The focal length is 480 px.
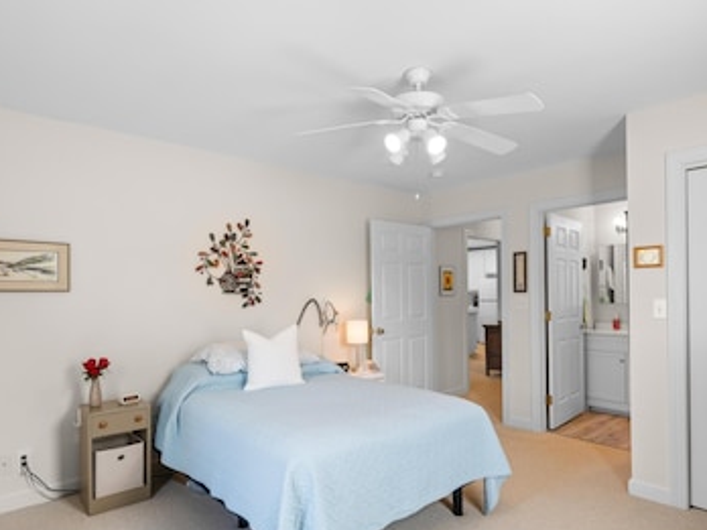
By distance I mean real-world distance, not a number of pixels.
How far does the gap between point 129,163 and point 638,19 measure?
3.12m

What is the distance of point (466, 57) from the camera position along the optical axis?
239 centimetres

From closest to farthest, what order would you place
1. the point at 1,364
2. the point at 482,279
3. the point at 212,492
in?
1. the point at 212,492
2. the point at 1,364
3. the point at 482,279

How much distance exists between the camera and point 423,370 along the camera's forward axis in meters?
5.21

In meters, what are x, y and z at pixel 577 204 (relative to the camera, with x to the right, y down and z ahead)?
(1.92, -0.51, 4.18)

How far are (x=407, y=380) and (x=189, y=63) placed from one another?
3.64m

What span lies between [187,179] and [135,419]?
1778 millimetres

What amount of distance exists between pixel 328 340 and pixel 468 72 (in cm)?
274

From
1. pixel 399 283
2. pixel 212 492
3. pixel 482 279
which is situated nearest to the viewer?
pixel 212 492

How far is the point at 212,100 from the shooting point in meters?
2.91

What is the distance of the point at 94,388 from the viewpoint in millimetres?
2988

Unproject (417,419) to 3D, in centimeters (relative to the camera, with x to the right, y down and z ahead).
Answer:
(34, 82, 251)

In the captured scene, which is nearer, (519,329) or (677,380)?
(677,380)

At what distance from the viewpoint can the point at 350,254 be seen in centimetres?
476

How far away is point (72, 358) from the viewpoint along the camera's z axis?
3144mm

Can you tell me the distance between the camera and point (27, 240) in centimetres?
303

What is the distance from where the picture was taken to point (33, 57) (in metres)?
2.41

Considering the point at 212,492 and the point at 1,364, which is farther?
the point at 1,364

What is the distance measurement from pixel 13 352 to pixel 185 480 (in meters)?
1.36

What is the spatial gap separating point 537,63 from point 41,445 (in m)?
3.62

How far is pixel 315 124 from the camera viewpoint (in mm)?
3317

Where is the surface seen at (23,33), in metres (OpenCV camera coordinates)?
(-1.46, -1.02, 2.20)

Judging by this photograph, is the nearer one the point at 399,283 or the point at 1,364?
the point at 1,364
